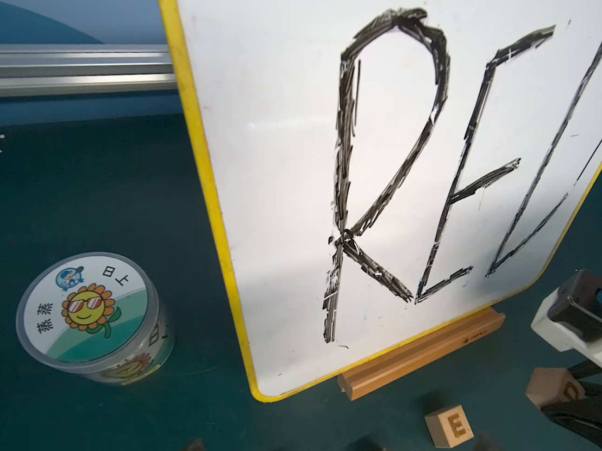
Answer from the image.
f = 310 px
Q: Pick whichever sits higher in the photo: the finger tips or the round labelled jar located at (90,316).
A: The round labelled jar located at (90,316)
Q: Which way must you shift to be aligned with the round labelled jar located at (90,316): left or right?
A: Left
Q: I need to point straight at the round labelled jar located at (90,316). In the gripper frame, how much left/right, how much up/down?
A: Left: 17.2 centimetres / down: 3.8 centimetres
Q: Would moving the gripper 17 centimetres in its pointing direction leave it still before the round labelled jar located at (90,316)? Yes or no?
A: No
